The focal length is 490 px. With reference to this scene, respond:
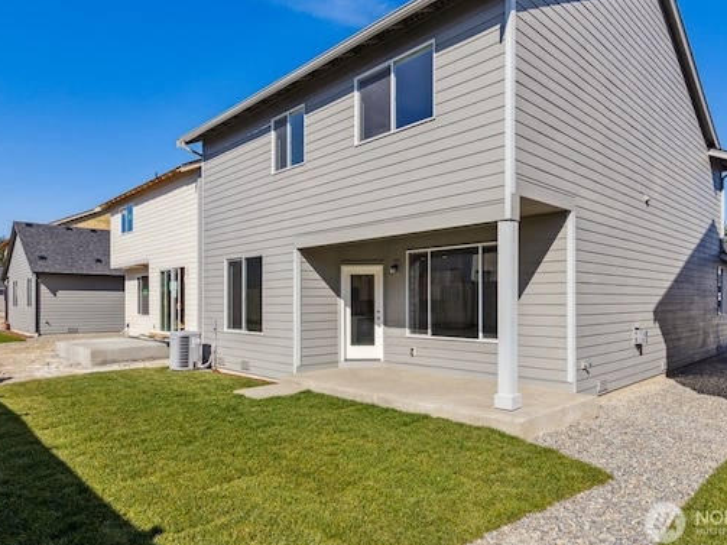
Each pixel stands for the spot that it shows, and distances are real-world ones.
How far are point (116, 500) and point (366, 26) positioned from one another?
6823 mm

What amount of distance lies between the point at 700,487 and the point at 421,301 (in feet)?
18.0

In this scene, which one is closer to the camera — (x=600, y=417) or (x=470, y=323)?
(x=600, y=417)

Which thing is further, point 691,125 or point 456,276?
point 691,125

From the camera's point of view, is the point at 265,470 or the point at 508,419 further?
the point at 508,419

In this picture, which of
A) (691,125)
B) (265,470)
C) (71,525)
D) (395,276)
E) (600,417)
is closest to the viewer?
(71,525)

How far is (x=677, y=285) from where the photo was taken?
10.4 metres

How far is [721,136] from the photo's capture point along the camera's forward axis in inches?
539

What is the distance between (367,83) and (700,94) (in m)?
8.54

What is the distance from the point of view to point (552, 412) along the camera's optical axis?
5873mm

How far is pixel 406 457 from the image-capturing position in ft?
16.3

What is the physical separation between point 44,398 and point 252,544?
266 inches

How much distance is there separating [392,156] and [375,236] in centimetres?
126

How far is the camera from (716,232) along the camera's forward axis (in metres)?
12.9

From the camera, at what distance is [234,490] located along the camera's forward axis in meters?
4.23

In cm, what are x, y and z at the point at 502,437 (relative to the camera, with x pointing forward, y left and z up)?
(544, -154, -182)

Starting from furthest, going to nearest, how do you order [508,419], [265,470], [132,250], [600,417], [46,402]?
[132,250] → [46,402] → [600,417] → [508,419] → [265,470]

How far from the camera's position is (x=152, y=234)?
15.7m

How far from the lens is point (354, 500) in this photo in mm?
3985

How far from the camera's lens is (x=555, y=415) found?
233 inches

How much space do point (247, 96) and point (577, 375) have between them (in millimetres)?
8105

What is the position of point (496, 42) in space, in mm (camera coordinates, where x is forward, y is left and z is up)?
(6180, -1705, 2942)

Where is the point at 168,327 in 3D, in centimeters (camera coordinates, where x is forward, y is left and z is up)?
(1521, 588, -165)
